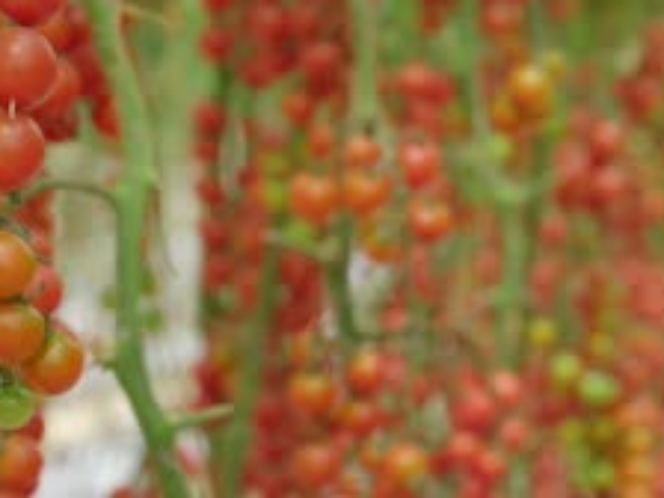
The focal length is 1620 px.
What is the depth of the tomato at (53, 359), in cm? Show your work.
Opposite edges: (74, 333), (34, 392)
Physical size ≈ 2.6 cm
Apparent size = √((74 − 34)² + (392 − 333)²) = 71 px
Distance from the camera = focal length × physical size / apparent size = 1620 × 2.6 / 71 = 59.3 cm
